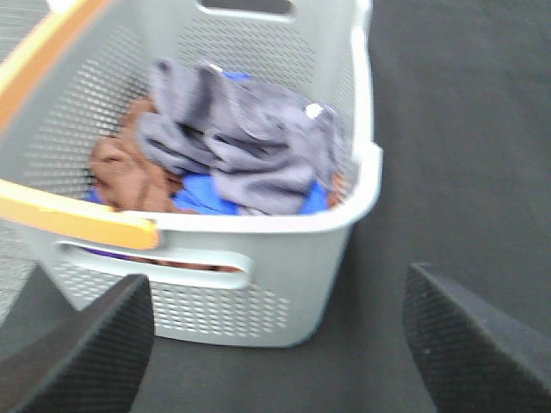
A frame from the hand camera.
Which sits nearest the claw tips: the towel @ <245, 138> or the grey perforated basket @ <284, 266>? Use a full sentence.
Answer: Between the towel @ <245, 138> and the grey perforated basket @ <284, 266>, the closer to the fingers is the grey perforated basket.
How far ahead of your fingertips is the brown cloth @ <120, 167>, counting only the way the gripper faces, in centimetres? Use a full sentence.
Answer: Only counting the approach direction, the brown cloth @ <120, 167> is forward of the fingertip plane by 28.7 centimeters.
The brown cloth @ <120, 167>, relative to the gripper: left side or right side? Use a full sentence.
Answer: The brown cloth @ <120, 167> is positioned to the gripper's left.
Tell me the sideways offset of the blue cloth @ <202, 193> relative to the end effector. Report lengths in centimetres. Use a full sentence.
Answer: The sideways correction needed to align the end effector with the blue cloth @ <202, 193> is 6.8 centimeters to the left.
